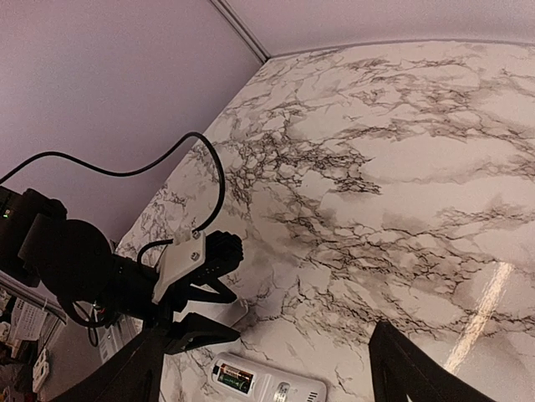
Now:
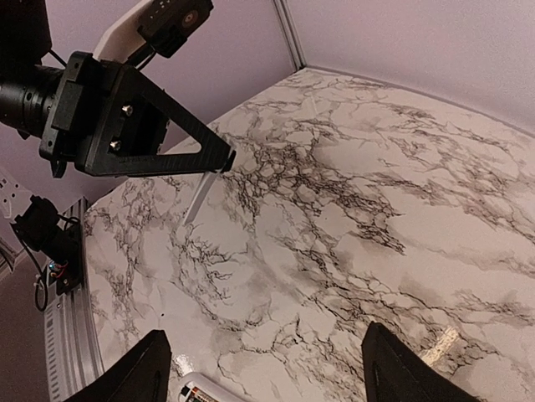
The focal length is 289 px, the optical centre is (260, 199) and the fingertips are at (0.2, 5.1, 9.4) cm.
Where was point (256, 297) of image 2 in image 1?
[261, 273]
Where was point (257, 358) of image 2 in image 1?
[271, 324]
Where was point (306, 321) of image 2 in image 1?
[305, 280]
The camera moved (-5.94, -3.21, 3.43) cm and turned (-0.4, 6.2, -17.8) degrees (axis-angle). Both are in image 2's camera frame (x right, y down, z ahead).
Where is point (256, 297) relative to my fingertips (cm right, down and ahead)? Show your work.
In image 1: (261, 273)
Lens distortion: small
Without the rotation = (261, 273) rotated by (0.4, -6.2, 17.8) degrees = (208, 263)
Shift in x = 208 − 256 = -48 px
Pixels from centre = 208 − 260 = -52 px
Depth = (focal length × move right − pixels from centre × move ahead) / shift = (289 × (-5.94) − (-52) × 3.43) / (-48) = (-1716.66 − (-178.36)) / (-48) = -1538.3 / (-48) = 32.0 cm
Right of the camera ≈ -0.5 cm
Down from the camera ≈ 11.4 cm
Offset = (right, down, depth) − fingertips = (-0.5, 11.4, 32.0) − (0.2, 5.1, 9.4) = (-0.7, 6.3, 22.6) cm
Between the fingers? no
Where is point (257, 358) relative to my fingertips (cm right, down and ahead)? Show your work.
In image 1: (271, 324)
Lens distortion: large, but it has little effect on this depth
Without the rotation = (271, 324) rotated by (0.4, -6.2, 17.8) degrees = (201, 315)
Shift in x = 201 − 257 = -56 px
Pixels from centre = 201 − 260 = -59 px
Depth = (focal length × move right − pixels from centre × move ahead) / shift = (289 × (-5.94) − (-59) × 3.43) / (-56) = (-1716.66 − (-202.37)) / (-56) = -1514.29 / (-56) = 27.0 cm
Right of the camera ≈ -0.3 cm
Down from the camera ≈ 16.5 cm
Offset = (right, down, depth) − fingertips = (-0.3, 16.5, 27.0) − (0.2, 5.1, 9.4) = (-0.5, 11.4, 17.6) cm
Between the fingers? no
